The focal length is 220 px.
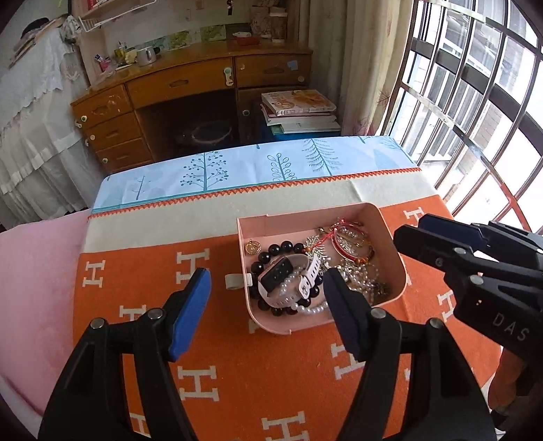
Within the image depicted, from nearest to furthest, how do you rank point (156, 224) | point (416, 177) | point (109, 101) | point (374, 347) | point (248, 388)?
point (374, 347) < point (248, 388) < point (156, 224) < point (416, 177) < point (109, 101)

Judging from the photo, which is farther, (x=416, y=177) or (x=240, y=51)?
(x=240, y=51)

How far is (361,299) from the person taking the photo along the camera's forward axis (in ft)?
0.283

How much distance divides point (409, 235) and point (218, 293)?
0.209m

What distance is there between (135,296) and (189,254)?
0.098 metres

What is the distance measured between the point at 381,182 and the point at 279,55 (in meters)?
0.761

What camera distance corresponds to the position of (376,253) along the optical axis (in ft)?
0.837

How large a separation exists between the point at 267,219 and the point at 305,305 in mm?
107

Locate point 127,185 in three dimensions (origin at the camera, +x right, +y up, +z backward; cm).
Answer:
(-27.4, 6.4, -33.9)

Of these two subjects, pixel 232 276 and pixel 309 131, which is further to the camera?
pixel 309 131

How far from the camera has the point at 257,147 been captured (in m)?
0.390

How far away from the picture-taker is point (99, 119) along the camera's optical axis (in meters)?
0.712

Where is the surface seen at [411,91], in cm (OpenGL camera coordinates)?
(52.0, 46.6, -55.5)

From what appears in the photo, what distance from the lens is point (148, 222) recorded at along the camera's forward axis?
29.2 centimetres

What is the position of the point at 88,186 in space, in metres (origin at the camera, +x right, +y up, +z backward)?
(-1.100, 0.192, -0.931)

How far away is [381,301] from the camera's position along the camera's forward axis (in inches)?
8.75

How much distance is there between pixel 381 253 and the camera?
245 mm

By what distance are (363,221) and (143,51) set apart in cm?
113.1

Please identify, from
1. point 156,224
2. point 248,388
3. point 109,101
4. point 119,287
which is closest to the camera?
point 248,388

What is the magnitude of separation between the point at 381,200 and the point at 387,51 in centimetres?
44.0

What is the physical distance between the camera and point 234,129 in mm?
1152

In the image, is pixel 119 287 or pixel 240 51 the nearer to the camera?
pixel 119 287

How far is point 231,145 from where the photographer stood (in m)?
1.143
